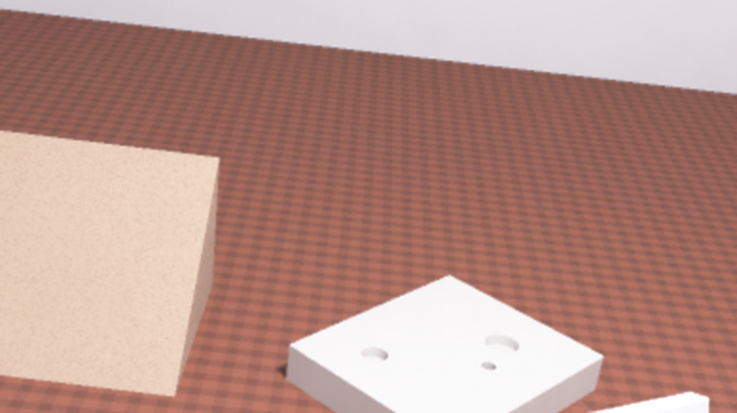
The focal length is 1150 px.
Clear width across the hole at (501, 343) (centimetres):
1.9 cm
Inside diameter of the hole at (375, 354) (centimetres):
1.5 cm
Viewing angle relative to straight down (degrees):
65°
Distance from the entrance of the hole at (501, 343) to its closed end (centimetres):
0.6 cm
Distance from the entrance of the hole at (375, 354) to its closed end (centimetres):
0.6 cm
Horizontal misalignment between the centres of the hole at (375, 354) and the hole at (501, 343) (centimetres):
7.4 cm
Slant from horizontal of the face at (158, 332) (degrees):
34°
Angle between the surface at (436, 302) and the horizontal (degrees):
0°
